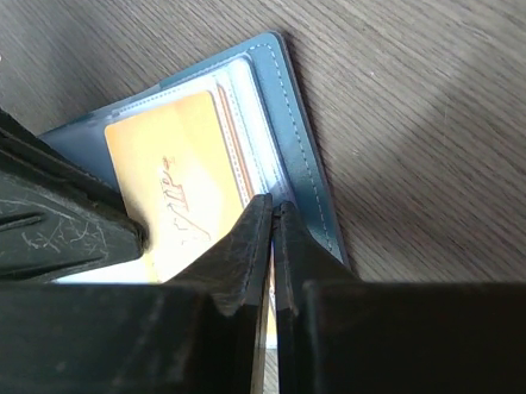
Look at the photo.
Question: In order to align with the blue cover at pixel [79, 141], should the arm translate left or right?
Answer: Measured against the claw, the blue cover at pixel [79, 141] lies left.

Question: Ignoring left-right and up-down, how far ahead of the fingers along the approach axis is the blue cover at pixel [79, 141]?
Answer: Along where the gripper points, the separation between its tips and the blue cover at pixel [79, 141] is 4.7 cm.

